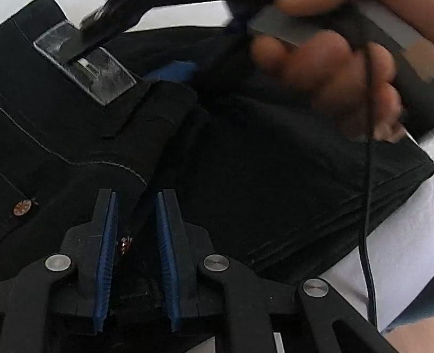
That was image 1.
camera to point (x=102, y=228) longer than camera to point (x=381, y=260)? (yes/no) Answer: no
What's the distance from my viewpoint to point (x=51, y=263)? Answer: 7.6 cm
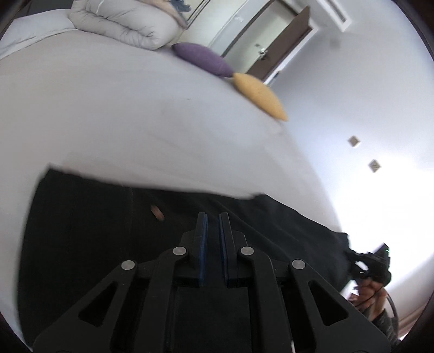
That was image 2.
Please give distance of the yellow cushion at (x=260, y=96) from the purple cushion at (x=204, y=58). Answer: 47.1 cm
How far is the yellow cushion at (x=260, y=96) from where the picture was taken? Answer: 100.8 cm
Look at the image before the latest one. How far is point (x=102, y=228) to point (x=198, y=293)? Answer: 3.7 cm
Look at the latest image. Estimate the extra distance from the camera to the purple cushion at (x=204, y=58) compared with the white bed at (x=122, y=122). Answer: 62.6 cm
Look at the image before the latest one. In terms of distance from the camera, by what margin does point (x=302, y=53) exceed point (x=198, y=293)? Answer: 6.2 cm
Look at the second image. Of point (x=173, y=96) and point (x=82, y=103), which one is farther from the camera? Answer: point (x=173, y=96)
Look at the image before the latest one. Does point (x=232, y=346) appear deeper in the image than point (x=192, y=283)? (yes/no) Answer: no
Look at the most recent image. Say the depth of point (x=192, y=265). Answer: 7.4 cm
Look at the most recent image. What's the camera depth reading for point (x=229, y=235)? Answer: 9.8 cm
